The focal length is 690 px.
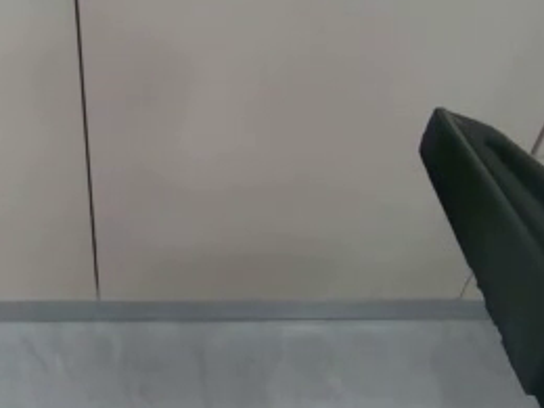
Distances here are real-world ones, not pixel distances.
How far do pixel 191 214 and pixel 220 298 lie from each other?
0.145 metres

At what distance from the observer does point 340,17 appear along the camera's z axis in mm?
507

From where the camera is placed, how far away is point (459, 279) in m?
0.794

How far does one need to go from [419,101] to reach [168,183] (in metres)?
0.218

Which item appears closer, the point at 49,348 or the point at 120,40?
the point at 120,40

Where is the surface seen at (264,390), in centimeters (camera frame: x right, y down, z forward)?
(-1.2, 20.4, 77.1)

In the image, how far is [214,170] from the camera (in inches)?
23.55

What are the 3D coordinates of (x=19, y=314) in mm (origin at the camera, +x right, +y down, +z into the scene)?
(-296, 133, 769)

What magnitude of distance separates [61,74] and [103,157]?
0.092 meters

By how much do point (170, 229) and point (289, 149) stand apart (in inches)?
5.50

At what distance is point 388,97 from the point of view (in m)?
0.569

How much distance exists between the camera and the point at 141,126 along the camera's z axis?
0.549m

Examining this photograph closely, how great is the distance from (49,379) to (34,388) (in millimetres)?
18

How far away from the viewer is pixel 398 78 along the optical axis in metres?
0.558

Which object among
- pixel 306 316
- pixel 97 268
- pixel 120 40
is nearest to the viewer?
pixel 120 40

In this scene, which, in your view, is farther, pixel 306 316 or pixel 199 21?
pixel 306 316

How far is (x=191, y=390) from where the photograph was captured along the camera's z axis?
0.757 m

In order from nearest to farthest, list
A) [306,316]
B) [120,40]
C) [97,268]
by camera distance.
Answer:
[120,40]
[97,268]
[306,316]

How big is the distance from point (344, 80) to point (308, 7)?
75 millimetres

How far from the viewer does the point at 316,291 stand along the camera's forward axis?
0.757 metres

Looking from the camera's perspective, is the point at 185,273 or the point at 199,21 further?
the point at 185,273

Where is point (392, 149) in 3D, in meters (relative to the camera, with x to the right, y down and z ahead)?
(0.098, -0.047, 0.613)

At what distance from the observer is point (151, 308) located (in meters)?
0.795
